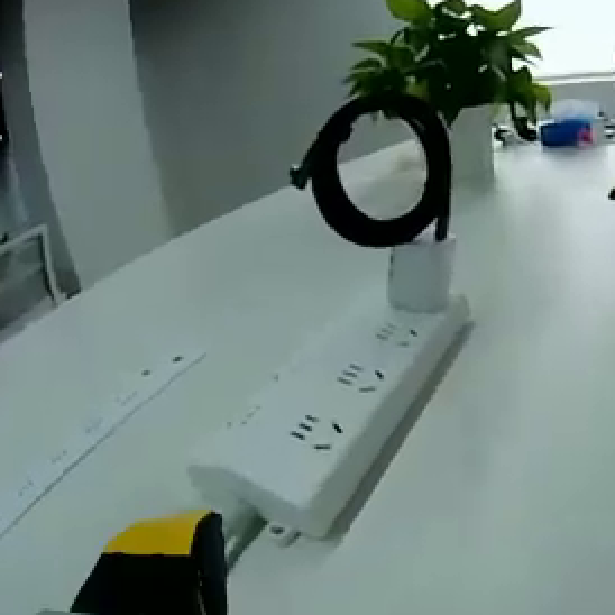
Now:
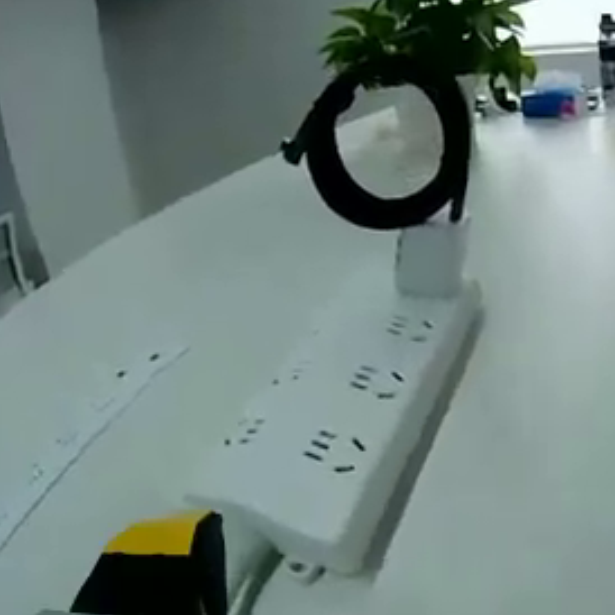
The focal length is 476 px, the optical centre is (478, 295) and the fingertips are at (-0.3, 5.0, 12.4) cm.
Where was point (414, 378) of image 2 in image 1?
[394, 376]
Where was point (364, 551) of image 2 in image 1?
[336, 515]
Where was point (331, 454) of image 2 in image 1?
[313, 435]
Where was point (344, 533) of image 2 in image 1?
[318, 499]
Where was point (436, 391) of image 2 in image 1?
[417, 389]
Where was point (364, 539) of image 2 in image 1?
[337, 506]
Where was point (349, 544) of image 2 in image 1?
[322, 509]
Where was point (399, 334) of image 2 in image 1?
[386, 339]
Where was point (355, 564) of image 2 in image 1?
[326, 527]
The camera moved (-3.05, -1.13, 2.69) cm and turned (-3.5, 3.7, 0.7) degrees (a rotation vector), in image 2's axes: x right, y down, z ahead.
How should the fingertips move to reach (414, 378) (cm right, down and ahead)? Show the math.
Same point in image 1: (394, 376)
Lens distortion: small
Corrected for the turn = (394, 376) rotated by (3.5, -3.7, -0.7) degrees = (364, 348)
Parallax in x = 364 - 414 = -50 px
Pixels from centre = 364 - 478 = -114 px
Depth = (focal length * move right - pixels from centre * move ahead) / parallax = (476 * (-3.05) - (-114) * 2.69) / (-50) = (-1451.8 - (-306.66)) / (-50) = -1145.14 / (-50) = 22.9 cm
Right of the camera = (x - centre x) * depth / focal length = (414 - 478) * 22.9 / 476 = -3.1 cm
Down from the camera = (y - centre y) * depth / focal length = (378 - 295) * 22.9 / 476 = 4.0 cm
Offset = (right, down, depth) - fingertips = (-3.1, 4.0, 22.9) - (-0.3, 5.0, 12.4) = (-2.8, -1.0, 10.5) cm
Would closing now pinch that exact spot? no
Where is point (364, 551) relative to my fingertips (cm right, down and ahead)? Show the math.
Same point in image 1: (336, 515)
Lens distortion: noticeable, but triangulation still works here
Corrected for the turn = (336, 515) rotated by (3.5, -3.7, -0.7) degrees = (309, 487)
Parallax in y = 487 - 551 = -64 px
Pixels from centre = 487 - 295 = 192 px
Depth = (focal length * move down - pixels from centre * move ahead) / parallax = (476 * (-1.13) - 192 * 2.69) / (-64) = (-537.88 - 516.48) / (-64) = -1054.36 / (-64) = 16.5 cm
Right of the camera: about -4.4 cm
Down from the camera: about 10.1 cm
Offset = (right, down, depth) - fingertips = (-4.4, 10.1, 16.5) - (-0.3, 5.0, 12.4) = (-4.1, 5.1, 4.1) cm
Would closing now pinch that exact spot? no
